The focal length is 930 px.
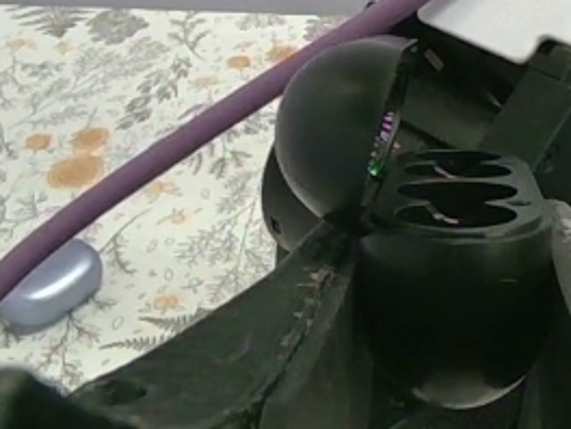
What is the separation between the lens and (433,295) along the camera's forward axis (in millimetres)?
106

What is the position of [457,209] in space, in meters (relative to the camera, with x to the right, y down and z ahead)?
(0.022, -0.001, 0.116)

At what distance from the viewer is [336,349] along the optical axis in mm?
96

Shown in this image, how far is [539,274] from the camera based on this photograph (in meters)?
0.11

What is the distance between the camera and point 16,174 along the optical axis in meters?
0.73

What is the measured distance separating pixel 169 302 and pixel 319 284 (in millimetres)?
501

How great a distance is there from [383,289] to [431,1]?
132mm

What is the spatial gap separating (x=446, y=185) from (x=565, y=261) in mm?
19

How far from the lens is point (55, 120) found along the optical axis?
30.52 inches

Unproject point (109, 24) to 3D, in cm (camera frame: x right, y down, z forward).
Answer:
(-15.8, -17.7, 89.1)

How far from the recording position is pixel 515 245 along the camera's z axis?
0.10 meters

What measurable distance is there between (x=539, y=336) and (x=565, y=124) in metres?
0.09

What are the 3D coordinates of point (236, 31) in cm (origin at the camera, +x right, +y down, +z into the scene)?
(-4.1, -16.7, 85.6)

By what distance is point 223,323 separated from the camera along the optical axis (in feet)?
0.32

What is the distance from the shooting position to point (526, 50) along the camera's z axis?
0.666 feet

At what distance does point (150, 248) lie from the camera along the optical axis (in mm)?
641
